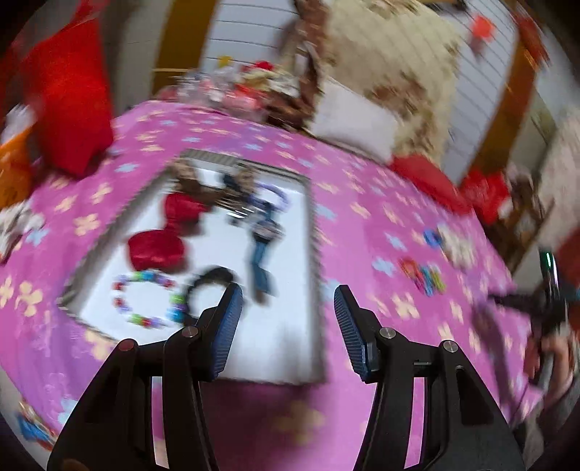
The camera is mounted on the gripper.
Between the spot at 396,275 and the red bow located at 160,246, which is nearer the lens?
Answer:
The red bow located at 160,246.
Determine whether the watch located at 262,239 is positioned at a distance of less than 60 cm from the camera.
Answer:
Yes.
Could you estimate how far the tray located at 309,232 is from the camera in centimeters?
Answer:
30.0 cm.
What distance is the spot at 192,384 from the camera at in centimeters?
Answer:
5.3 cm.
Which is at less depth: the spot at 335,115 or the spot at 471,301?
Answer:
The spot at 471,301.
